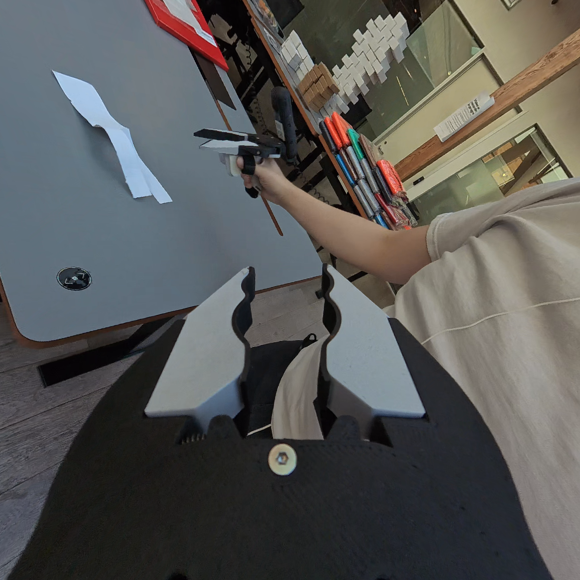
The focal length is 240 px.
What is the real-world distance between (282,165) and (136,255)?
2.98 m

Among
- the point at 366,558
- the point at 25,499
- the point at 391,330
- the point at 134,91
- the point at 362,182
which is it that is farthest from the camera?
the point at 362,182

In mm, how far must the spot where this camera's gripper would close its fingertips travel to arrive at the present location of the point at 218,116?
870

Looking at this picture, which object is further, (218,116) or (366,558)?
(218,116)

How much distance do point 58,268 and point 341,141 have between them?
2013 mm

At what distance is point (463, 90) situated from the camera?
328.2 cm

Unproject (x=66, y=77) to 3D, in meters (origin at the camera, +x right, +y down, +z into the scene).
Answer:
(-0.403, -0.382, 0.438)

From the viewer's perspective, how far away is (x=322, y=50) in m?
4.24

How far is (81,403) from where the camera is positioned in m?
0.85

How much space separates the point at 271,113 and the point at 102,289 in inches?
151.78

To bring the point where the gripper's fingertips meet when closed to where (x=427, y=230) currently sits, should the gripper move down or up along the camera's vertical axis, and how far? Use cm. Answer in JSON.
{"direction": "up", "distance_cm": 7.8}

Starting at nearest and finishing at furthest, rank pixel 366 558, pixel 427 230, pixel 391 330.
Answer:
pixel 366 558, pixel 391 330, pixel 427 230

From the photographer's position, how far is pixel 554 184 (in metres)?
0.28

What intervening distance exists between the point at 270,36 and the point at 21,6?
8.139ft

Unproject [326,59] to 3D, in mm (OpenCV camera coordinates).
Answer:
(627, -4013, 4228)

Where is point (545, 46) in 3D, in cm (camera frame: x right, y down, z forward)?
(291.4, -278.6, 278.0)

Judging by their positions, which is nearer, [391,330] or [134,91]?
[391,330]

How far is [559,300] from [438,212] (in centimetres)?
421.7

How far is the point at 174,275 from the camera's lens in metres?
0.43

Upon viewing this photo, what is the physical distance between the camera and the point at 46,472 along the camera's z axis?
73.8cm

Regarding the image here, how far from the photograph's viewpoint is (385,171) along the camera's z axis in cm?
171.0

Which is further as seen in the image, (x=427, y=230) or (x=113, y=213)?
(x=113, y=213)

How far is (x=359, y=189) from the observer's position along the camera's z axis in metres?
1.84

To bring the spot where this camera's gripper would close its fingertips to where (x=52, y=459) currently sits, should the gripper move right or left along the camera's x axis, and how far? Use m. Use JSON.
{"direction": "left", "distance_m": 0.737}

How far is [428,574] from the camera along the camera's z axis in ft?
0.12

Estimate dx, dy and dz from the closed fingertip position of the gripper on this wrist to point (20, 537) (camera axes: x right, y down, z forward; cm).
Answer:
(-73.0, 68.6, 50.7)

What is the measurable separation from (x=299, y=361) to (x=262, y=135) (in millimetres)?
434
